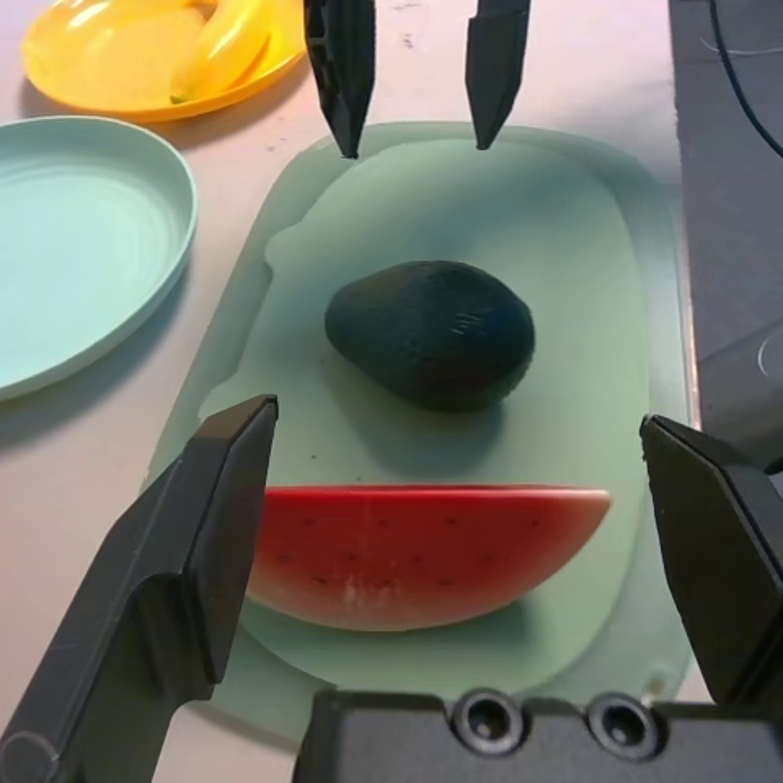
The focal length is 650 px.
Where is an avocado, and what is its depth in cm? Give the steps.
Location: (436, 330)
Opposite edges: (398, 395), (464, 264)
Apparent size = sqrt((464 - 398)**2 + (395 - 264)**2) = 147 px
Physical size ~ 5.6 cm
Distance = focal length * physical size / apparent size = 650 * 5.6 / 147 = 24.8 cm
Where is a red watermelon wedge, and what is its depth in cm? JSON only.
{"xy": [358, 558], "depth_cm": 17.5}
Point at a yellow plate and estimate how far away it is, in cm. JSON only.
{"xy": [97, 56], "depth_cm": 43.5}
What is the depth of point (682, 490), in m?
0.11
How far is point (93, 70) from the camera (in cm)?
42.4
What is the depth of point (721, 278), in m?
1.27
